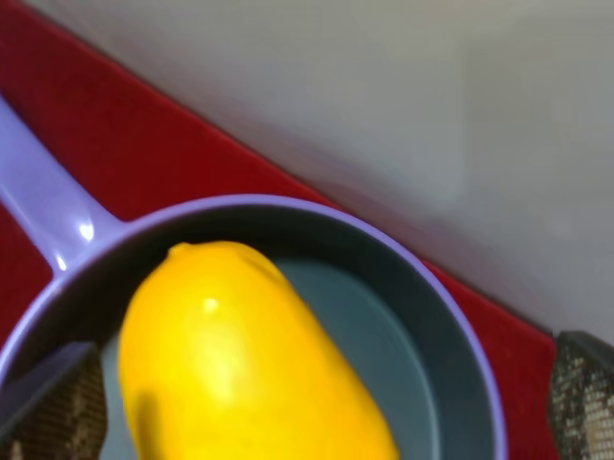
Q1. Would you say pixel 293,149 or pixel 476,167 is farther from the camera?
A1. Pixel 293,149.

Q2. Would you say pixel 194,283 or pixel 110,13 is farther from the camera?
A2. Pixel 110,13.

Q3. Would you say pixel 446,333 or pixel 157,50 is farther from the camera?
A3. Pixel 157,50.

Q4. distance camera pixel 487,351
I need it in mm.
A4. Approx. 231 mm.

